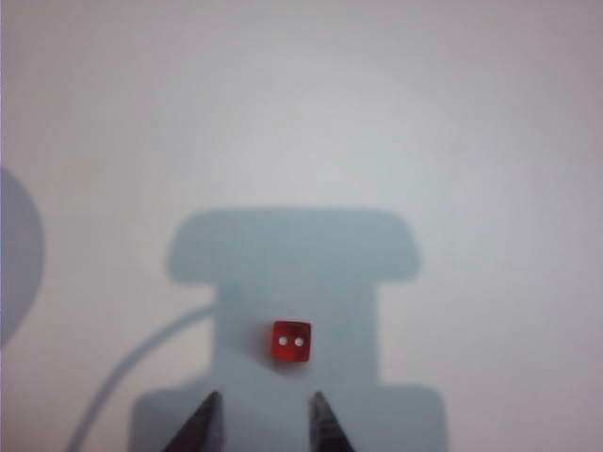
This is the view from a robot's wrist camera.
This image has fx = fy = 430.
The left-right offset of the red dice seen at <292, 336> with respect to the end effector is 0.4 cm right.
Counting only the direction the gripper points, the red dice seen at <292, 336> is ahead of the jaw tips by 3.5 cm.
